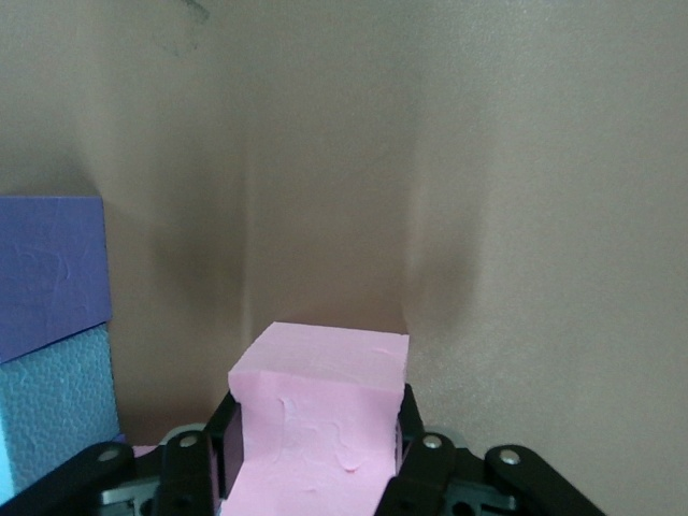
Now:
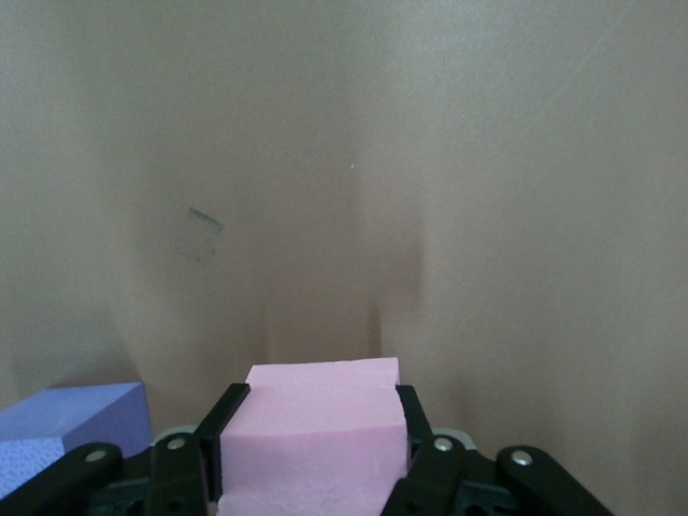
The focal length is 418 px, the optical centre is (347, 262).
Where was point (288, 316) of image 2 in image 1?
[275, 133]
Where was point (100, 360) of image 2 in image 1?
[56, 169]
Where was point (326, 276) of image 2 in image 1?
[325, 86]
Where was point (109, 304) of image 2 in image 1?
[70, 102]
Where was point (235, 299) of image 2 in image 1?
[215, 107]
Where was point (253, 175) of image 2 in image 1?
out of view
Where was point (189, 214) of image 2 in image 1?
out of view
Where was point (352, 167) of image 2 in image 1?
out of view
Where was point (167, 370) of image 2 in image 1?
[129, 187]
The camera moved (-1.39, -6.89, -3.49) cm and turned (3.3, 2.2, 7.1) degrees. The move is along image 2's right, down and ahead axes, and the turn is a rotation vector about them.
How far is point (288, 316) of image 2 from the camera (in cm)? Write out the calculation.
Match in image 1: (275, 133)
Lens distortion: small
With the camera's turn undone = (275, 133) rotated by (-3.3, -2.2, -7.1) degrees = (246, 169)
Parallax in y = 169 - 316 = -147 px
Pixels from centre = 169 - 262 = -93 px
Depth = (focal length * move down - pixels from centre * move ahead) / parallax = (418 * (-6.89) - (-93) * (-3.49)) / (-147) = (-2880.02 - 324.57) / (-147) = -3204.59 / (-147) = 21.8 cm
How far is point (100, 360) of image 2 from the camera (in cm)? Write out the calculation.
Match in image 1: (56, 169)
Lens distortion: small
With the camera's turn undone = (56, 169) rotated by (-3.3, -2.2, -7.1) degrees = (26, 230)
Parallax in y = 230 - 360 = -130 px
Pixels from centre = 230 - 262 = -32 px
Depth = (focal length * move down - pixels from centre * move ahead) / parallax = (418 * (-6.89) - (-32) * (-3.49)) / (-130) = (-2880.02 - 111.68) / (-130) = -2991.7 / (-130) = 23.0 cm
